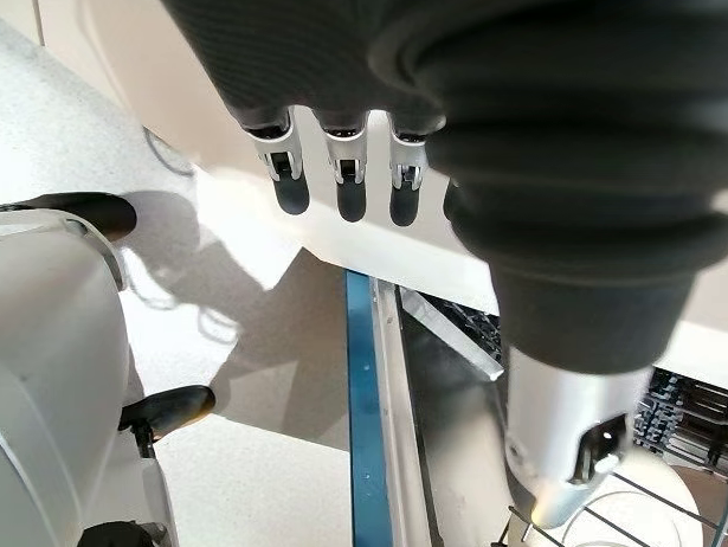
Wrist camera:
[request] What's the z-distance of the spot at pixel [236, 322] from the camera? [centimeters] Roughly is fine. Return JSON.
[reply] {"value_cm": 66}
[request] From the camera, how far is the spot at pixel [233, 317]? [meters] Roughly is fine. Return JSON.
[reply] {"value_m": 0.66}
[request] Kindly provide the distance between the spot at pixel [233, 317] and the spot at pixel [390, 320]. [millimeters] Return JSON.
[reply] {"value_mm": 331}
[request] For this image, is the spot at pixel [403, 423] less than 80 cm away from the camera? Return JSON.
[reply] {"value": true}
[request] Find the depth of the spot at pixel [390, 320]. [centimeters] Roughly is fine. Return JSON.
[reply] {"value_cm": 45}
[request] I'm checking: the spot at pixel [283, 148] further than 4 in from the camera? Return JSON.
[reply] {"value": true}
